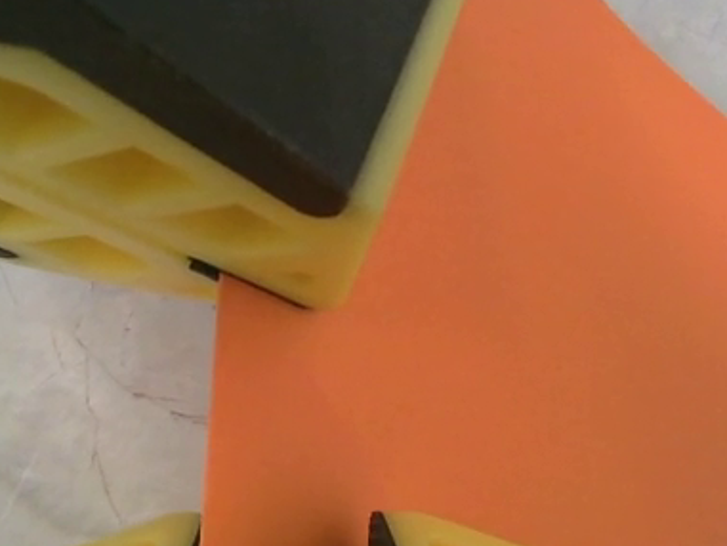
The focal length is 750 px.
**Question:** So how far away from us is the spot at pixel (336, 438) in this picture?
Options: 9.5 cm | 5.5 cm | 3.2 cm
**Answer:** 9.5 cm

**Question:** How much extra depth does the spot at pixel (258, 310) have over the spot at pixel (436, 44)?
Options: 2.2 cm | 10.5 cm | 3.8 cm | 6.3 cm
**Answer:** 2.2 cm

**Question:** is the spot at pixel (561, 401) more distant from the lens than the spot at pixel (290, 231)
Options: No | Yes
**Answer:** Yes

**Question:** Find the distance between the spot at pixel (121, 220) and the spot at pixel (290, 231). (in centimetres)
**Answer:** 1.4 cm

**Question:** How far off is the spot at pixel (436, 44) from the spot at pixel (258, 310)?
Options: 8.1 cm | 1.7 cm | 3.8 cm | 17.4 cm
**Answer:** 3.8 cm

